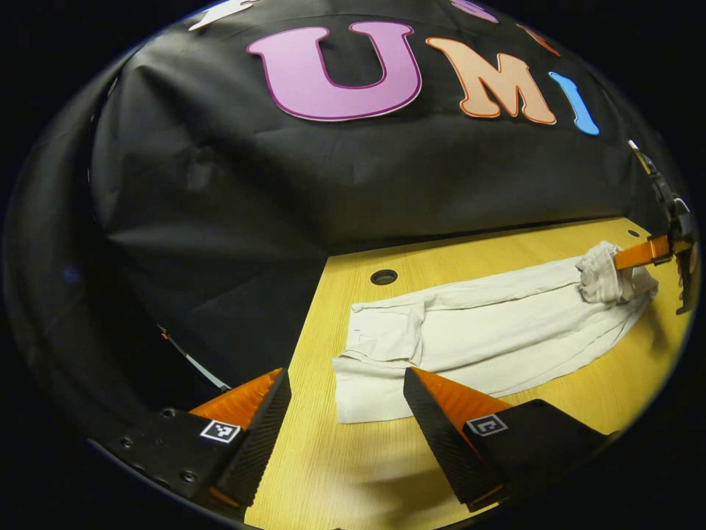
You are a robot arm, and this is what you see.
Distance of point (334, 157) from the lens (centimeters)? 37.9 centimeters
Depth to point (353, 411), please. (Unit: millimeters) 204 millimeters
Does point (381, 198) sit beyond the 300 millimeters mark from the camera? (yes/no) yes
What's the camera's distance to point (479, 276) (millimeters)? 372 millimeters
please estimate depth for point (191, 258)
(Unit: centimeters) 39.6 centimeters
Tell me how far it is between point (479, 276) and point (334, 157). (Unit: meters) 0.348 meters
